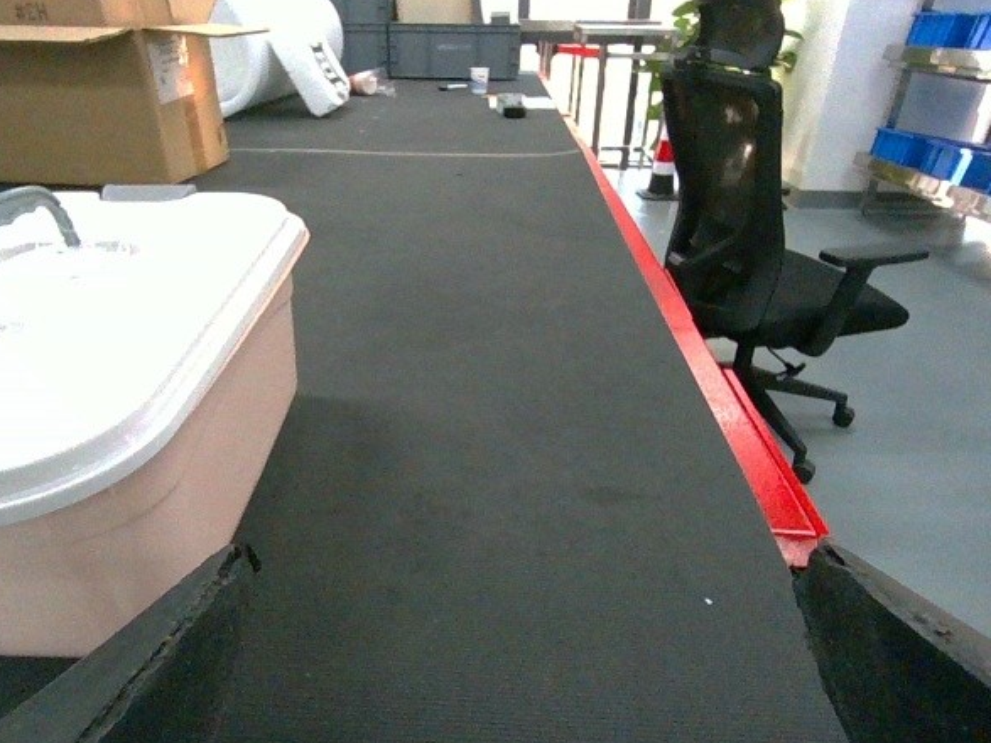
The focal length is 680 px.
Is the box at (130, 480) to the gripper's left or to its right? Left.
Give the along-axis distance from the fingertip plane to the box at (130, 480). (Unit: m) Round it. 0.15 meters.
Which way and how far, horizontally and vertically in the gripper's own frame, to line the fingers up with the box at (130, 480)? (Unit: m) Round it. 0.15 meters to the left; 0.09 meters down.
